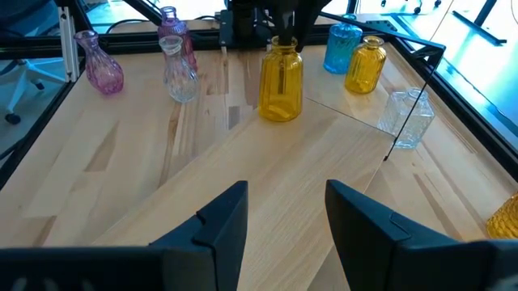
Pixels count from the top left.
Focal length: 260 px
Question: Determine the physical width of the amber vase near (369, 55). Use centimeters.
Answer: roughly 5.7 cm

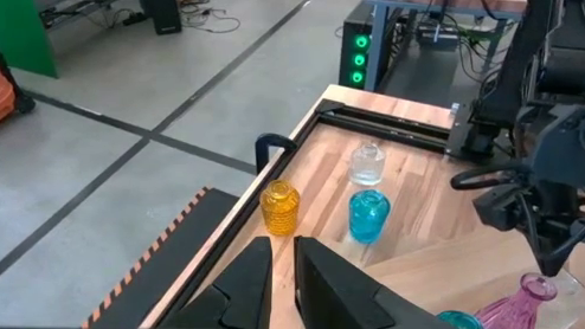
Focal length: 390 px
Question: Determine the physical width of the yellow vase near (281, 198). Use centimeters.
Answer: roughly 6.4 cm

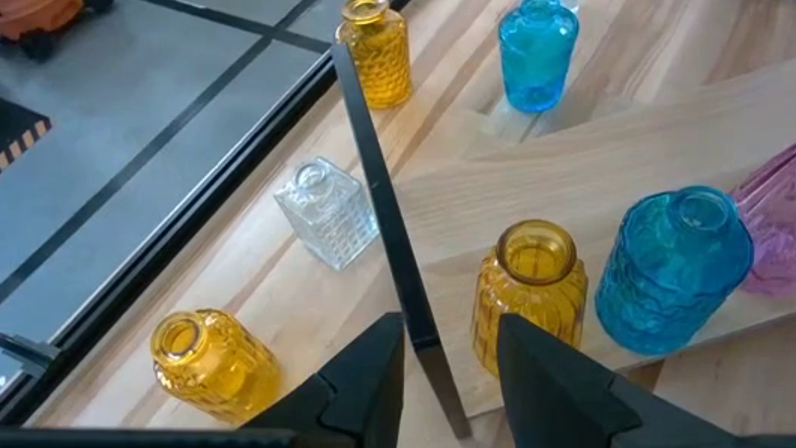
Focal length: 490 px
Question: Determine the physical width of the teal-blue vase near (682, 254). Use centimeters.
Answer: roughly 6.2 cm

